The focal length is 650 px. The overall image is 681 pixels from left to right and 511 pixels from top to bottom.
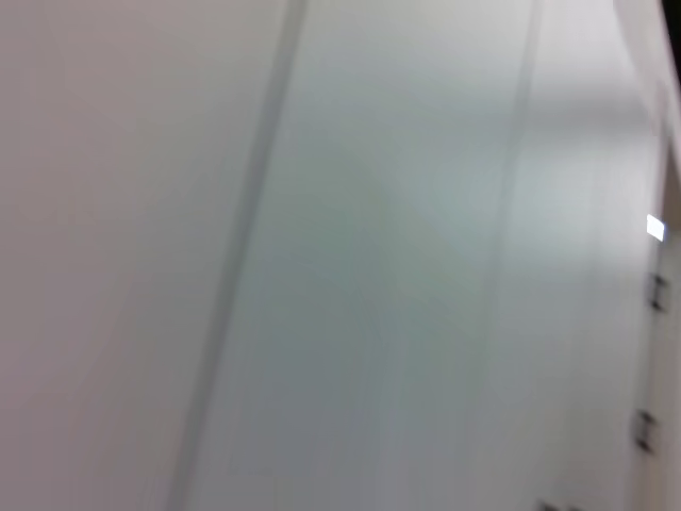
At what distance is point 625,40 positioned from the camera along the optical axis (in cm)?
114.2

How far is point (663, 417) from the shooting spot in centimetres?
156.9

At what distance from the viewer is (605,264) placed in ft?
3.608

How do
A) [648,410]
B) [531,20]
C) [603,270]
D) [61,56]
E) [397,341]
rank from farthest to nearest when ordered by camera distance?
1. [648,410]
2. [603,270]
3. [531,20]
4. [397,341]
5. [61,56]

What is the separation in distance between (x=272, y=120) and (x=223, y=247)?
0.081 m

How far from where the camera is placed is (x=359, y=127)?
44.5cm

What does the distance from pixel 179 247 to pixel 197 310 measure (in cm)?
3.4

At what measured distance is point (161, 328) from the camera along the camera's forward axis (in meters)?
0.310

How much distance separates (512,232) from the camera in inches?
28.10

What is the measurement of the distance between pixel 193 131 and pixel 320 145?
4.24 inches

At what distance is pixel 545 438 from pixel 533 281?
221 mm

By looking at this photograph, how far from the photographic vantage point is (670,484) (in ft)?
5.431

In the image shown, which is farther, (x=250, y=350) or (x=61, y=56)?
(x=250, y=350)

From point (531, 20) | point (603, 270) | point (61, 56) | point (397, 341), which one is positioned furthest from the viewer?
point (603, 270)

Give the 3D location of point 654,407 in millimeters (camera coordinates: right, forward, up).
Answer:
(755, 1538, -350)

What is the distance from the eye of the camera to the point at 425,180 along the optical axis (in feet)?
1.744

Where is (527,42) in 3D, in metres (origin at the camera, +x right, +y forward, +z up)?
(0.214, 0.722, 0.239)

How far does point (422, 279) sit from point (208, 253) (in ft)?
0.820

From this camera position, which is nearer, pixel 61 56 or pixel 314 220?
pixel 61 56

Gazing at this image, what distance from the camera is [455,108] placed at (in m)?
0.575

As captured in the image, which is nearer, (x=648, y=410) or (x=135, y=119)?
(x=135, y=119)

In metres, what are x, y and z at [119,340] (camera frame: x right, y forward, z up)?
(-0.095, 0.290, -0.036)

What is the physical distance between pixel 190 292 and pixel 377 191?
0.189 meters
